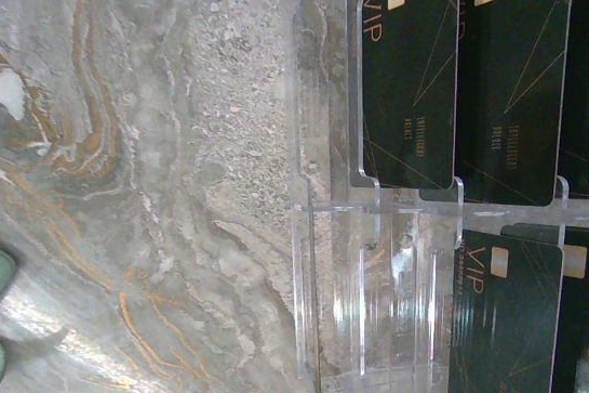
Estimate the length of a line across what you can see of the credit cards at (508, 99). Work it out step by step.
Real size ≈ 3.2 cm
Opposite edges: (459, 96), (560, 103)
Apparent size = √((560 - 459)² + (103 - 96)²) = 101 px
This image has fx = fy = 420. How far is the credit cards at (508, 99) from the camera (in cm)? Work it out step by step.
Distance from the camera = focal length × real size / apparent size = 420 × 3.2 / 101 = 13.3 cm
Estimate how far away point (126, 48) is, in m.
0.193
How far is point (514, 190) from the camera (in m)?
0.143
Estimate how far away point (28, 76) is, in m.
0.189
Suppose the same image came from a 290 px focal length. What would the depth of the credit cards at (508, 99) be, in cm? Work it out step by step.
Distance from the camera = focal length × real size / apparent size = 290 × 3.2 / 101 = 9.2 cm
